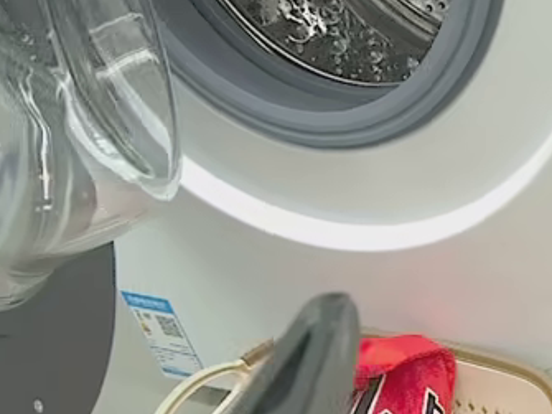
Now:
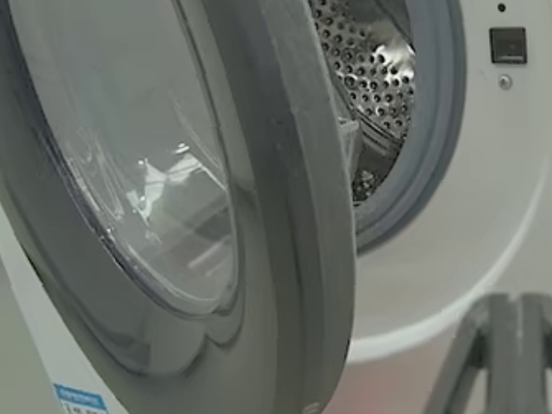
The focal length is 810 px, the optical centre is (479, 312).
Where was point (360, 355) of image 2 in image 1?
[417, 239]
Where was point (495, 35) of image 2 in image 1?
out of view
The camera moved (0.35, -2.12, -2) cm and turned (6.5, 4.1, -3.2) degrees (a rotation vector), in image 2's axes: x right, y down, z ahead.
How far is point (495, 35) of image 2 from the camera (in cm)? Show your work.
Same point in image 1: out of view, so can't triangulate
Estimated depth ≈ 46.3 cm
